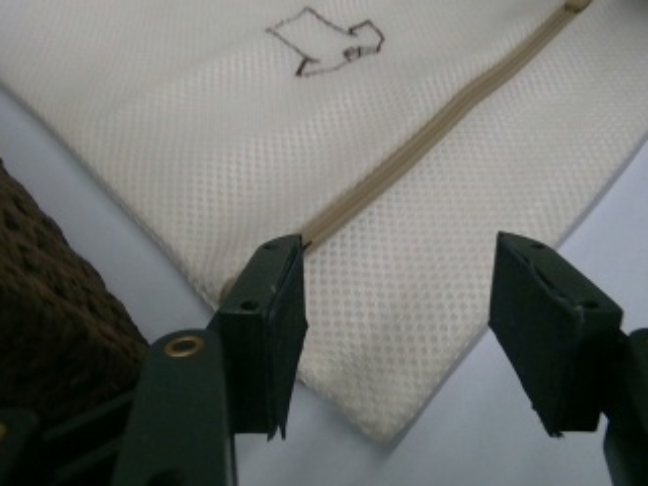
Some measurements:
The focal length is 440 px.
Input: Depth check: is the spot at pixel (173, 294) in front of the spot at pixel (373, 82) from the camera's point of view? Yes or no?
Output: yes
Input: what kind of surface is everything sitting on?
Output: It's a plain, smooth, pale white or light grey surface.
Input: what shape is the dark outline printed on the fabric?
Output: Like a T-shirt or garment
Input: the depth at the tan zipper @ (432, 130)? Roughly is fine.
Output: 199 millimeters, roughly.
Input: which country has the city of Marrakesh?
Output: Morocco
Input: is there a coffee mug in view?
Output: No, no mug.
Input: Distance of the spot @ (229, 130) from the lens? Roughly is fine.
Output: Somewhere near 213 millimeters.
